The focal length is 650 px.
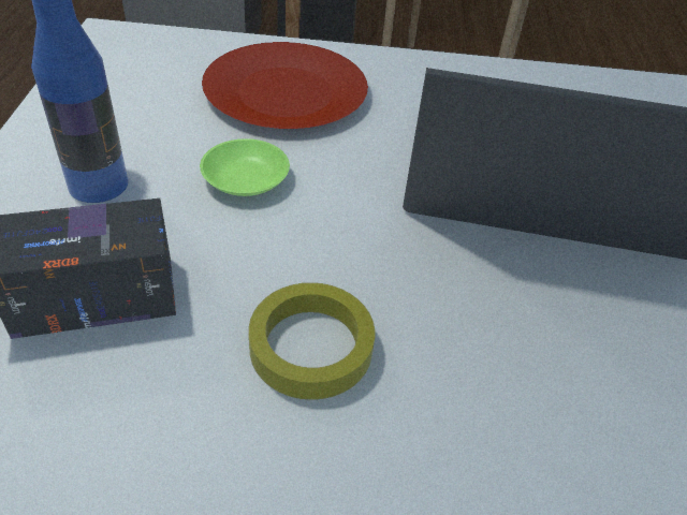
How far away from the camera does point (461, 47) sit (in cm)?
256.1

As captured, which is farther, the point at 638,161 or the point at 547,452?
the point at 638,161

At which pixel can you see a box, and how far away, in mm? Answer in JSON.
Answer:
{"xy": [84, 267], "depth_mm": 501}

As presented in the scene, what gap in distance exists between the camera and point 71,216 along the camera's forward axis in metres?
0.535

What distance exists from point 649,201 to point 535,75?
0.374 meters

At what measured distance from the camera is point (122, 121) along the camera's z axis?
30.01 inches

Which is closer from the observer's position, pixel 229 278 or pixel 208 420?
pixel 208 420

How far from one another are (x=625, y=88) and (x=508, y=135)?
0.445 metres

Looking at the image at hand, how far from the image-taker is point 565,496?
0.473 meters

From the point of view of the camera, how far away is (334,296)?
0.561 metres

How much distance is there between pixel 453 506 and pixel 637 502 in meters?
0.135

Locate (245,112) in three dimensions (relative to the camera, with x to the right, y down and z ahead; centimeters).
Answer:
(-11.6, -17.2, 77.4)

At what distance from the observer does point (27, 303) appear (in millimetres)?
512

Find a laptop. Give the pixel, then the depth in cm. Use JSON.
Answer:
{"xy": [551, 162], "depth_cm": 56.9}

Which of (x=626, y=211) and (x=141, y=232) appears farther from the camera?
(x=626, y=211)

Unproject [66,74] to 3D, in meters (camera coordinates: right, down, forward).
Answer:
(-0.238, -0.157, 0.561)

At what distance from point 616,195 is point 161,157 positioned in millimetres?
469

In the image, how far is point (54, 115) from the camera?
0.590 metres

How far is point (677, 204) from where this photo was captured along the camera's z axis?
23.06 inches

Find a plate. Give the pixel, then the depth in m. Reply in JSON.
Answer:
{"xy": [284, 85], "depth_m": 0.835}
